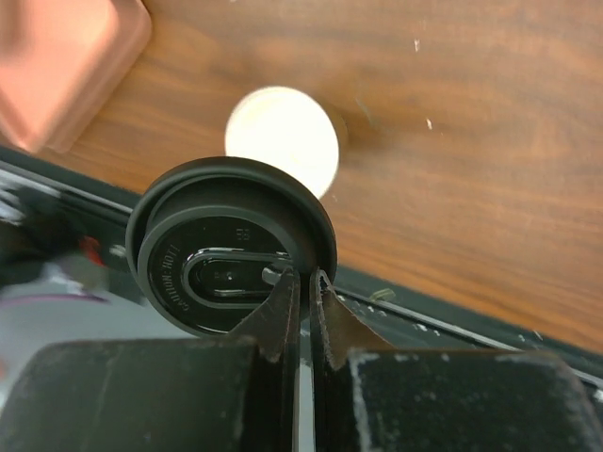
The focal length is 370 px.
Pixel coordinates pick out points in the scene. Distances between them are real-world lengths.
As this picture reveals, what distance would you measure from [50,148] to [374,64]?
1.350ft

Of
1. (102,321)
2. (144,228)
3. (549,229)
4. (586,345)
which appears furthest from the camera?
(102,321)

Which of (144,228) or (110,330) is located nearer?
(144,228)

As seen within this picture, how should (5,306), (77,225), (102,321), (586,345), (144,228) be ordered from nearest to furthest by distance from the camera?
(144,228) → (586,345) → (77,225) → (102,321) → (5,306)

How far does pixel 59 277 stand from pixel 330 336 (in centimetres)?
57.9

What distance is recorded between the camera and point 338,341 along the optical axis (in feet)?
0.26

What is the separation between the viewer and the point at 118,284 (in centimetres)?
51.1

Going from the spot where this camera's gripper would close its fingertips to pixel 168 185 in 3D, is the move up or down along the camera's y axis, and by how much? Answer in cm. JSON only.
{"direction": "up", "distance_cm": 3.5}

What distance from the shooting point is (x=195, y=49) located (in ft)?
1.18

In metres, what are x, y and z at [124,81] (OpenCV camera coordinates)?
(-0.199, -0.162, 0.396)

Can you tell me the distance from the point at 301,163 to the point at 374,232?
0.13m

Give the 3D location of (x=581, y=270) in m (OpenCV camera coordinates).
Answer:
(0.242, 0.035, 0.325)

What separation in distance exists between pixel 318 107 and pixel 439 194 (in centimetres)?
15.1

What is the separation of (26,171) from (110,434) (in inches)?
23.72

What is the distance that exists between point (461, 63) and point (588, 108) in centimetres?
10.2

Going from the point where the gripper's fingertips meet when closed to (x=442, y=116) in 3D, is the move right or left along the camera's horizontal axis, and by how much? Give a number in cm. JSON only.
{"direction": "right", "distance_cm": 11.5}

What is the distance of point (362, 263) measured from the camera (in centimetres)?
38.9

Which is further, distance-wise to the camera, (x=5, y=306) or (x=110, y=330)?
(x=5, y=306)

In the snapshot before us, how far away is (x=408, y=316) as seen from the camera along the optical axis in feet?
1.30

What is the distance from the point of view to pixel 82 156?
1.489 feet

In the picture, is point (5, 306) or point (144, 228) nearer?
point (144, 228)

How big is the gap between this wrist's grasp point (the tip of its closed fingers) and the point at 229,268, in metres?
0.03

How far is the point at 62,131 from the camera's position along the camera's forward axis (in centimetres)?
43.3

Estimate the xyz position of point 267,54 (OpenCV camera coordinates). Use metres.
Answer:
(-0.039, -0.164, 0.340)

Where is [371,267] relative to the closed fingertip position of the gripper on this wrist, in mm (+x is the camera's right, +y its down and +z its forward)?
(67, 20, 239)

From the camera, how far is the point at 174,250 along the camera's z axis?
5.67 inches

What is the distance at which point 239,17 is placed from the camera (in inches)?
13.19
